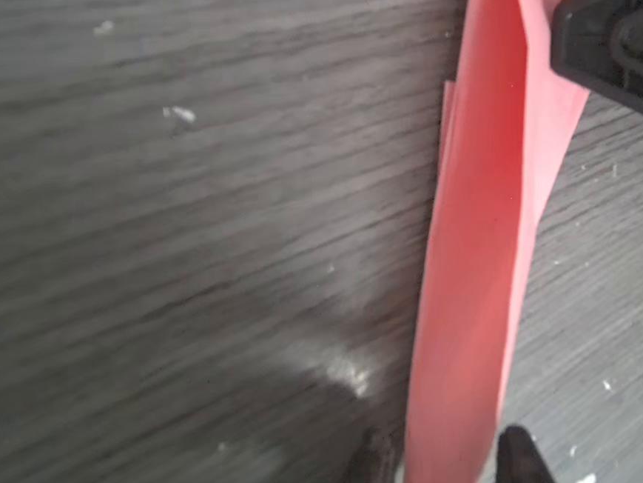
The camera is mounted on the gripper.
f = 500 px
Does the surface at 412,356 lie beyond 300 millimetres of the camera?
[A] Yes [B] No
B
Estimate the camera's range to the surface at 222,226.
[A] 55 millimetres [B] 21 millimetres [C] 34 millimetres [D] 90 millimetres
D
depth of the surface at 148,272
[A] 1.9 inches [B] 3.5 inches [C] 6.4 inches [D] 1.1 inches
B
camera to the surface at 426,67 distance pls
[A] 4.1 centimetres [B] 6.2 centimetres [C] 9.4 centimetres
C
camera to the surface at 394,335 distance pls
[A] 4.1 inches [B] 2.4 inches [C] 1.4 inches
A
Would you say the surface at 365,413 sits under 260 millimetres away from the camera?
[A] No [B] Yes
B
